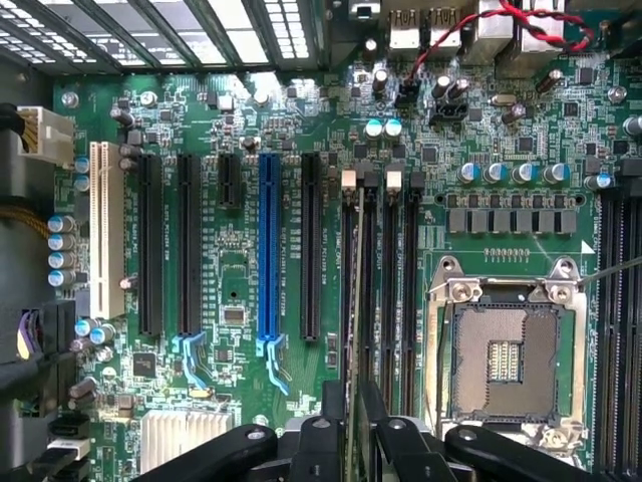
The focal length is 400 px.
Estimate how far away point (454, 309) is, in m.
0.193
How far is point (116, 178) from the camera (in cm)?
19.4
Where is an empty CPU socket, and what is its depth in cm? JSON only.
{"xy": [504, 357], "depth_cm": 19.3}
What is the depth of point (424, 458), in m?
0.081
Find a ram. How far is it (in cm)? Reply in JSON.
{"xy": [353, 301], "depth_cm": 19.5}
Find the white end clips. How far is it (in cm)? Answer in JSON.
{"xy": [349, 178], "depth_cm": 17.8}
